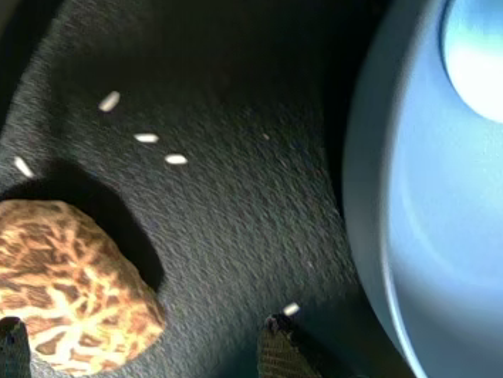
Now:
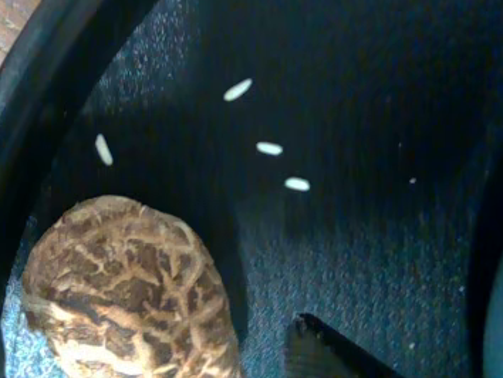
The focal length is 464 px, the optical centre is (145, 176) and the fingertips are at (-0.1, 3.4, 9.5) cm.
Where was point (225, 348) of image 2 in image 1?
[116, 274]
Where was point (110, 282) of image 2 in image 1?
[15, 259]
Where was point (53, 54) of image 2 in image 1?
out of view
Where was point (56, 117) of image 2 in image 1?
out of view
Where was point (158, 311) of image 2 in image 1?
[57, 265]
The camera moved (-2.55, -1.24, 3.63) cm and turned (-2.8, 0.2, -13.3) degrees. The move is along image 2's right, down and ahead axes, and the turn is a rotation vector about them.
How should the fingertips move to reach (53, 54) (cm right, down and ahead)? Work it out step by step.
In image 1: out of view, so can't triangulate
Depth ≈ 8.2 cm
Right of the camera = (x - centre x) × depth / focal length = (53 - 145) × 8.2 / 464 = -1.6 cm
Down from the camera = (y - centre y) × depth / focal length = (54 - 176) × 8.2 / 464 = -2.2 cm
Offset = (right, down, depth) - fingertips = (-1.6, -2.2, 8.2) - (-0.1, 3.4, 9.5) = (-1.5, -5.6, -1.3) cm
If I closed now, would that point be between the fingertips? no
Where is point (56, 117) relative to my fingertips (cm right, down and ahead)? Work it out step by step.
In image 1: out of view, so can't triangulate
Depth ≈ 9.7 cm
Right of the camera = (x - centre x) × depth / focal length = (56 - 145) × 9.7 / 464 = -1.9 cm
Down from the camera = (y - centre y) × depth / focal length = (117 - 176) × 9.7 / 464 = -1.2 cm
Offset = (right, down, depth) - fingertips = (-1.9, -1.2, 9.7) - (-0.1, 3.4, 9.5) = (-1.8, -4.6, 0.2) cm
If I closed now, would that point be between the fingertips? no
